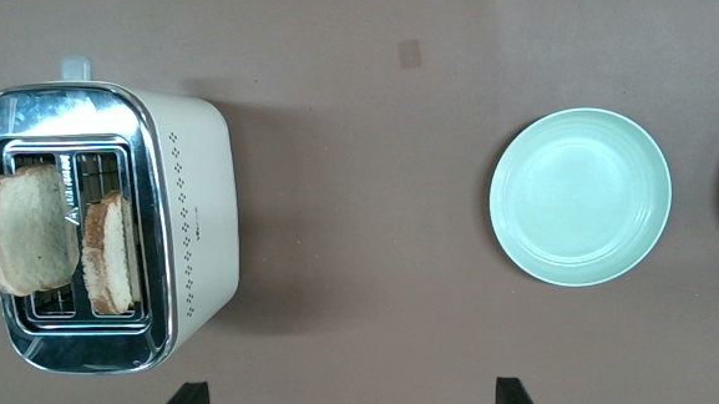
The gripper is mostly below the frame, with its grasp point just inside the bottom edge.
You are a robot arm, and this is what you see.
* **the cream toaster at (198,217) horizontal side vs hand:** Left.
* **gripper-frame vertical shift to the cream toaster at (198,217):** Up: 2.8 cm.
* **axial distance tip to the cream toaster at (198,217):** 29.3 cm.
